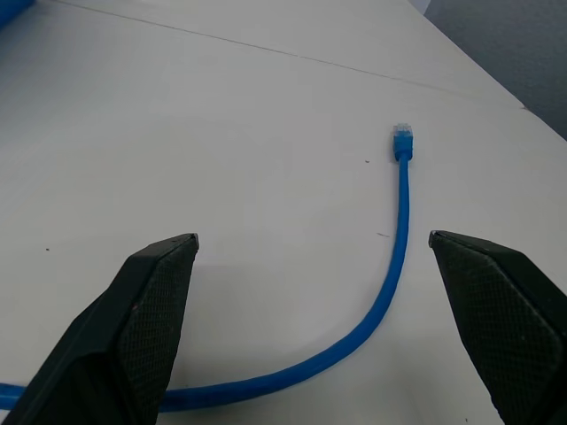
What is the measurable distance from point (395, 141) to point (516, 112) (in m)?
0.21

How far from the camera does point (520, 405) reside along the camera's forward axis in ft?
0.21

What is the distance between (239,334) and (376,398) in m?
0.05

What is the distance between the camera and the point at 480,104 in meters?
0.31

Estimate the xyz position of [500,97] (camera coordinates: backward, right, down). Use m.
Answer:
(-0.343, 0.221, -0.114)

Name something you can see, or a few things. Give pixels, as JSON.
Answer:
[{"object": "blue cable", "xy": [397, 266]}]

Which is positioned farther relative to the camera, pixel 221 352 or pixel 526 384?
pixel 221 352

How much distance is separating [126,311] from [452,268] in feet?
0.25

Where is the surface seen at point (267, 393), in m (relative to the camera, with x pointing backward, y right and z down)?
(-0.097, -0.003, 0.051)

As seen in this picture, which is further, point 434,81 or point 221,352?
point 434,81

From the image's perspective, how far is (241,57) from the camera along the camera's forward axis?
24.9 cm

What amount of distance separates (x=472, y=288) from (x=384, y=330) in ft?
0.17

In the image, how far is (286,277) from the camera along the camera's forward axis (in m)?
0.13

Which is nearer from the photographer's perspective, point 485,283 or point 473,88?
point 485,283

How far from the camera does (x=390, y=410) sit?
0.353 feet

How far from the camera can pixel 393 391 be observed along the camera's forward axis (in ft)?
0.37

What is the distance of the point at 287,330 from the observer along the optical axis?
4.59 inches

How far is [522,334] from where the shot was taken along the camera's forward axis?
0.06 metres
